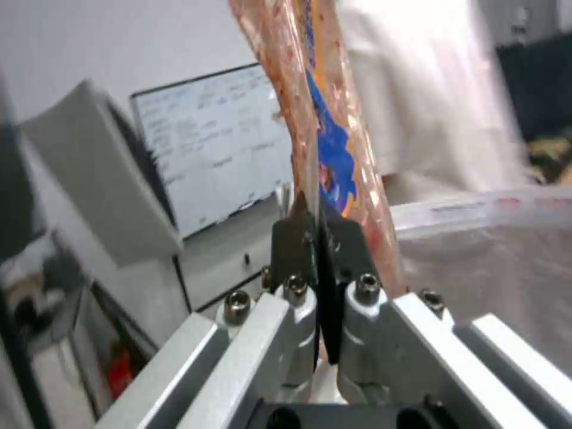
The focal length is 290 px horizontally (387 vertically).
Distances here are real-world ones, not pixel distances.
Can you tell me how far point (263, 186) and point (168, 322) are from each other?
1.35 metres

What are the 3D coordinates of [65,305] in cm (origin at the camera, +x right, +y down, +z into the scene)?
(-136.6, 41.9, 177.7)

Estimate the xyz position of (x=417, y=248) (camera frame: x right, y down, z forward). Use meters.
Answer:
(0.165, 0.031, 0.362)

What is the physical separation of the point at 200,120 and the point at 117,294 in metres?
1.36

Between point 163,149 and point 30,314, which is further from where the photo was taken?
point 163,149

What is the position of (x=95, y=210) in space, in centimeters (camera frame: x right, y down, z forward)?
(-98.4, -2.1, 149.1)

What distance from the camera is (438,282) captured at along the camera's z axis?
36.3 centimetres

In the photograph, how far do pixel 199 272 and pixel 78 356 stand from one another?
136.5 cm

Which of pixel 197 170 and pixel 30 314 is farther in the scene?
pixel 197 170

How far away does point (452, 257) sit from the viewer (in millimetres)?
357

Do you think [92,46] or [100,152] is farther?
[92,46]

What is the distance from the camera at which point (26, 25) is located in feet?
7.11

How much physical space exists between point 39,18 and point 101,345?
6.430 feet

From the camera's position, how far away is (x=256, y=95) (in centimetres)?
303.4

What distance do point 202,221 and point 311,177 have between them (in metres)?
2.69

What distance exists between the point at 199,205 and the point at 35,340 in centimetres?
146.5

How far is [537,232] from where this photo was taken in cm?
31.5

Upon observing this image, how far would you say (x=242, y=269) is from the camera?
3067 mm

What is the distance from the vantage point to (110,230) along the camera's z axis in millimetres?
1536

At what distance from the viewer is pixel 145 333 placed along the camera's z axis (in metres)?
2.54

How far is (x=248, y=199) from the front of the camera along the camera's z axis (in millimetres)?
2956
